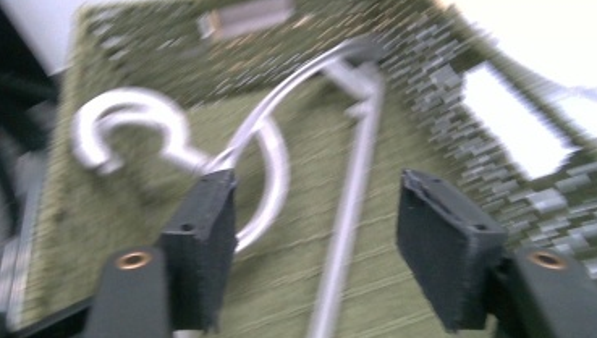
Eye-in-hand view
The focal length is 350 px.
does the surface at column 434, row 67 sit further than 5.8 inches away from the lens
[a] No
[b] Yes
b
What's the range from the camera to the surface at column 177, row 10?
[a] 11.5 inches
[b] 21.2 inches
a
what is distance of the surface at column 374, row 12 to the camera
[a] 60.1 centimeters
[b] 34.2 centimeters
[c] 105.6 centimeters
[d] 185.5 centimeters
b
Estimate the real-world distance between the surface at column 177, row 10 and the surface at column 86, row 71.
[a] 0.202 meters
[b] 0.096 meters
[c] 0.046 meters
b
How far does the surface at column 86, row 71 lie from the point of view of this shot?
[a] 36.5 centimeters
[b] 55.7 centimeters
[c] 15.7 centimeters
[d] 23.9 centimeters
d
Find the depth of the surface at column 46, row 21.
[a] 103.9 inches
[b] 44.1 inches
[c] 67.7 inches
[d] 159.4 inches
b
